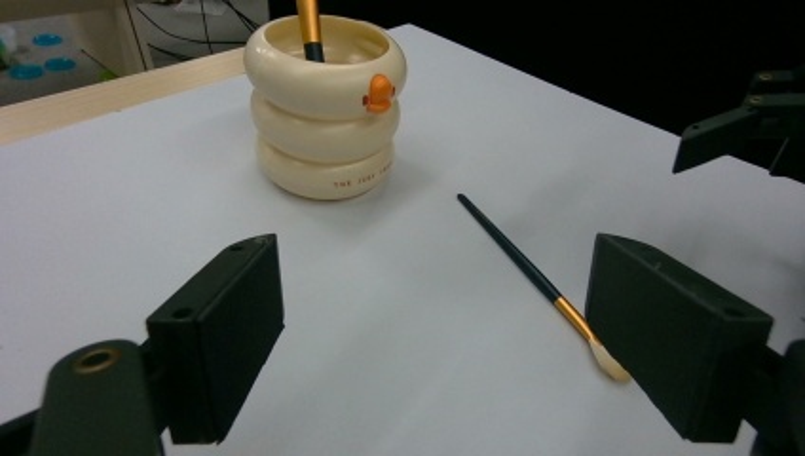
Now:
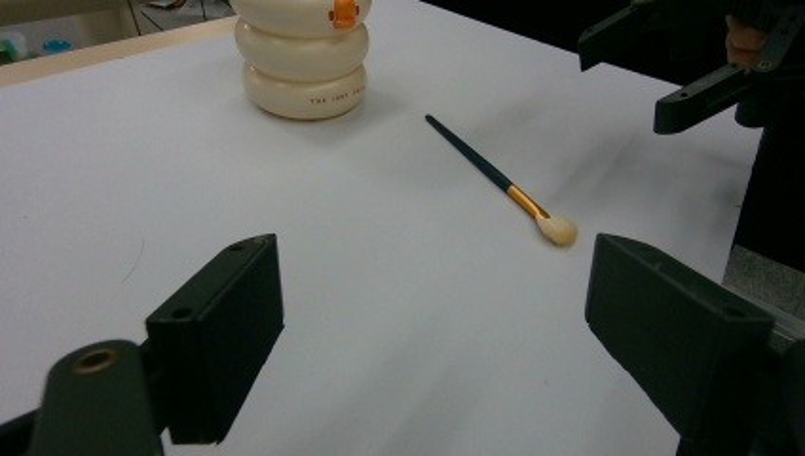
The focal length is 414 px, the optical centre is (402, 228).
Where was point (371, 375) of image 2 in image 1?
out of view
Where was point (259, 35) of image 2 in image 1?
[277, 111]
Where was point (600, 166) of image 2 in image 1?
hidden
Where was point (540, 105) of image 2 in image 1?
[577, 178]
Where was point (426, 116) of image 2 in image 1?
[458, 196]
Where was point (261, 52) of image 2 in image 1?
[279, 131]
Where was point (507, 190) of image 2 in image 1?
[555, 302]
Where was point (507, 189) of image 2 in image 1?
[555, 300]
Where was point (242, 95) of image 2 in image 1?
[252, 163]
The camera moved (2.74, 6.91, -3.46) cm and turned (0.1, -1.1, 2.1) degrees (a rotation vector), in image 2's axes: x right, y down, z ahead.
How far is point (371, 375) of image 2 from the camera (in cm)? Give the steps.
Same point in image 1: out of view, so can't triangulate
Depth by eye ≈ 18.7 cm
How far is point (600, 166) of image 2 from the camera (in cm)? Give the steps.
Same point in image 1: hidden, so can't triangulate
Depth by eye ≈ 33.0 cm
